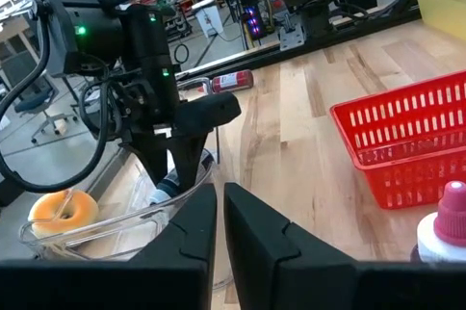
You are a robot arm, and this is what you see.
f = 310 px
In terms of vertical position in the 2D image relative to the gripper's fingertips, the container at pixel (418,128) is further up.
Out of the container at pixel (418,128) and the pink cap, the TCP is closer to the pink cap.
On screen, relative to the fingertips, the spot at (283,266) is lower.
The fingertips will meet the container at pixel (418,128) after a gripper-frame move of 21.5 cm to the right, 3.9 cm down and 19.7 cm forward.
